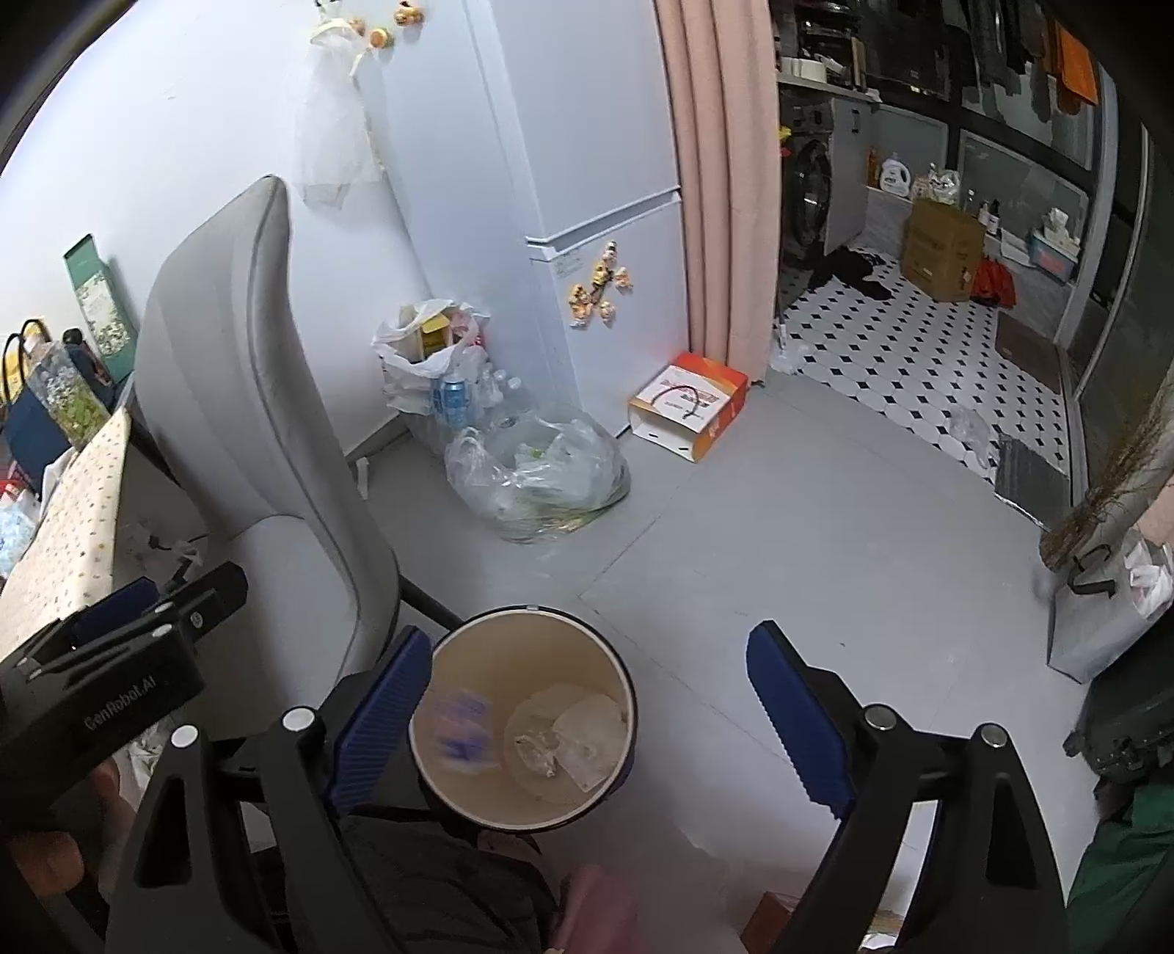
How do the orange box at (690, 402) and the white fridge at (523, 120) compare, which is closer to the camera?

white fridge

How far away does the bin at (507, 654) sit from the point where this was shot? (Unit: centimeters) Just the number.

53.5

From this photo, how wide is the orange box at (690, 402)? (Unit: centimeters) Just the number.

23.2

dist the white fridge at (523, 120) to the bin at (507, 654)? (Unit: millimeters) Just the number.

793

